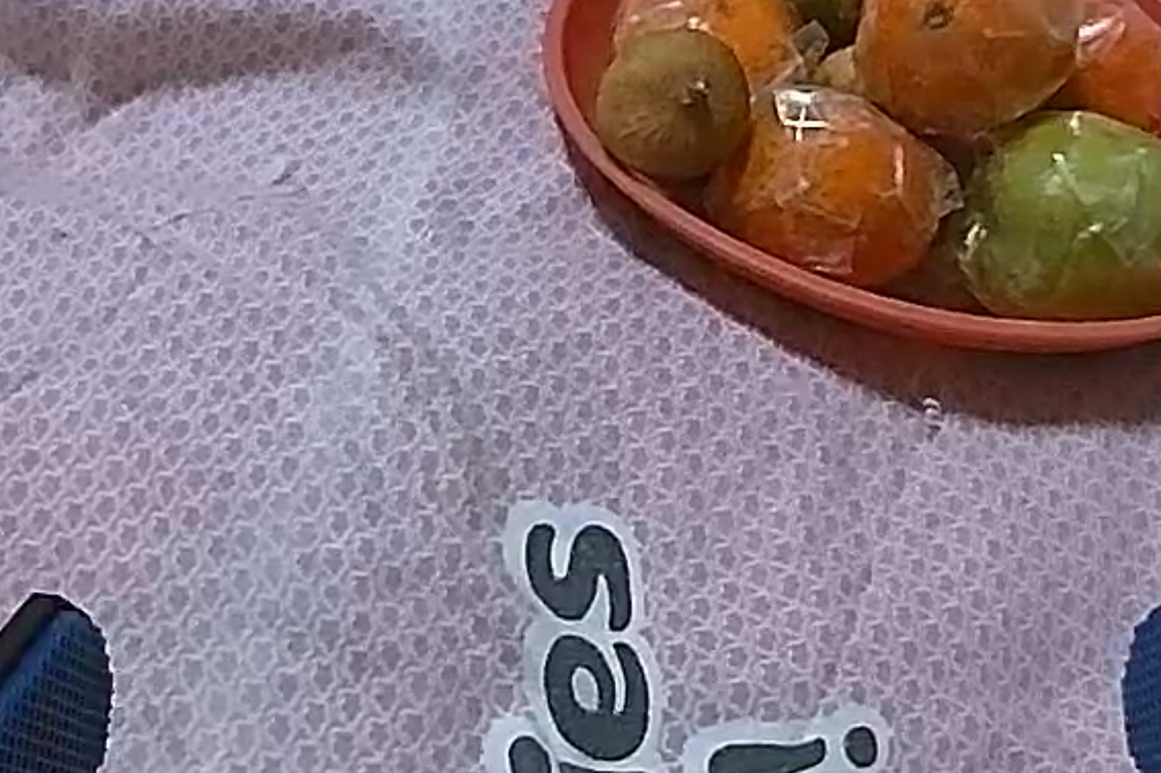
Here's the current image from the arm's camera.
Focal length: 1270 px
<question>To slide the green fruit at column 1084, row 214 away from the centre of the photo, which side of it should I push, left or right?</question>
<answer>left</answer>
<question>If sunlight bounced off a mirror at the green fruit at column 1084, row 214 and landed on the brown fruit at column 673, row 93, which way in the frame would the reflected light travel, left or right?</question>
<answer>left</answer>
